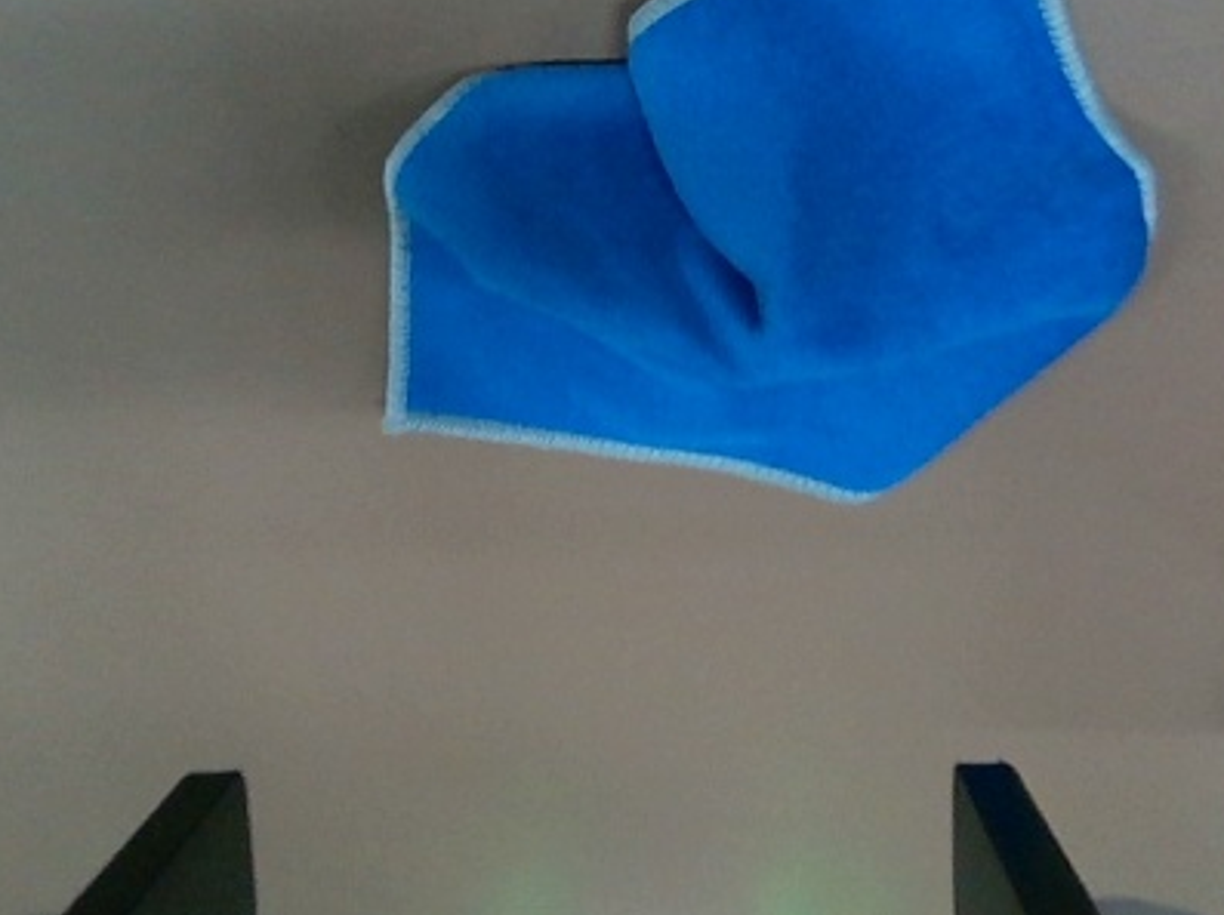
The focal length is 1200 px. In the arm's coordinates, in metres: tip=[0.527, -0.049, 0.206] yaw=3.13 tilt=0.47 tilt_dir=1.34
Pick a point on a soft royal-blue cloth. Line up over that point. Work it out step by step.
Soft royal-blue cloth: pixel (778, 244)
Spot straight below the gripper: (710, 192)
Offset right in the image ≈ 0.018 m
Offset up in the image ≈ -0.012 m
Image right, in the arm's axes = (cos(yaw), sin(yaw)) = (cos(3.13), sin(3.13)) = (-1.000, 0.012)
Image up, in the arm's axes = (-sin(yaw), cos(yaw)) = (-0.012, -1.000)
Move = offset right × image right + offset up × image up = 0.018 × (-1.000, 0.012) + (-0.012) × (-0.012, -1.000) = (-0.018, 0.012) m
Target = tip + move = (0.527, -0.049) + (-0.018, 0.012) = (0.509, -0.037) m
Length of the move = √((-0.018)² + 0.012²) = 0.022 m
Already lined up (within 0.02 m)? 0.022 ≥ 0.02, so no
